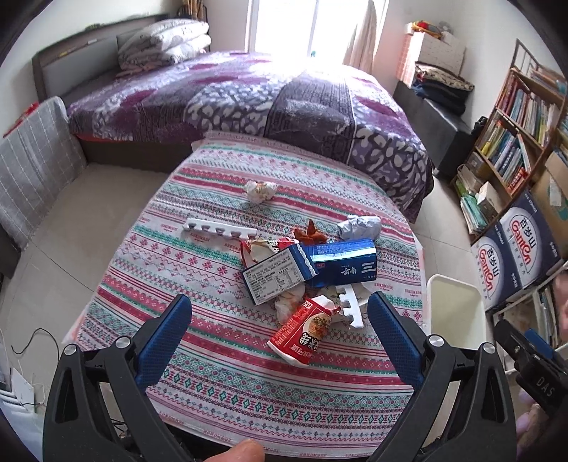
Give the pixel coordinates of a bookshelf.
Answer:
(515, 135)

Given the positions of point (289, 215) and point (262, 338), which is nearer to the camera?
point (262, 338)

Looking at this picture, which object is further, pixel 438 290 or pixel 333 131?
pixel 333 131

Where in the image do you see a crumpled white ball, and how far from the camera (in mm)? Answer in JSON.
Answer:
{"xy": [261, 191], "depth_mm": 426}

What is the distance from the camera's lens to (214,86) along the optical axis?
25.83 inches

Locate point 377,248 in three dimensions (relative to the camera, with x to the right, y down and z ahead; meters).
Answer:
(0.199, 0.027, 0.414)

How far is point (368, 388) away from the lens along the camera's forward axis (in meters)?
0.258

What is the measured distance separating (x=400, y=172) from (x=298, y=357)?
587 millimetres

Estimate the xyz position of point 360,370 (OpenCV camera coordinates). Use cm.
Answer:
(12.6, 21.1, 27.7)

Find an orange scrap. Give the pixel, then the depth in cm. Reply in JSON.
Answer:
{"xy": [311, 233], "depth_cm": 40.3}

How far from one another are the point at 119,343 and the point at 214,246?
319 millimetres

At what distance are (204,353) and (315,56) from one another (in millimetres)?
2799

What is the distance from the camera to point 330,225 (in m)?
0.436

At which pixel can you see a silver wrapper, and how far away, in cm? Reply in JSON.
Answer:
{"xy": [359, 227], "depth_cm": 38.7}

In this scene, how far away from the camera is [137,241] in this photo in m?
0.358

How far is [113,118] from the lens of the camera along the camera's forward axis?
0.621m

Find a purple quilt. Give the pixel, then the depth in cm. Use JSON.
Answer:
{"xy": [249, 96], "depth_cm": 60.6}

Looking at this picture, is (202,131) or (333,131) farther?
(202,131)

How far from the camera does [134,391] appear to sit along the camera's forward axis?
0.044 metres

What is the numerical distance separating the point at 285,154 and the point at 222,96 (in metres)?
0.326

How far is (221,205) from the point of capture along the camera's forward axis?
1.409ft

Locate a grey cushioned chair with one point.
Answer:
(32, 160)

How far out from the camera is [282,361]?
0.280 m
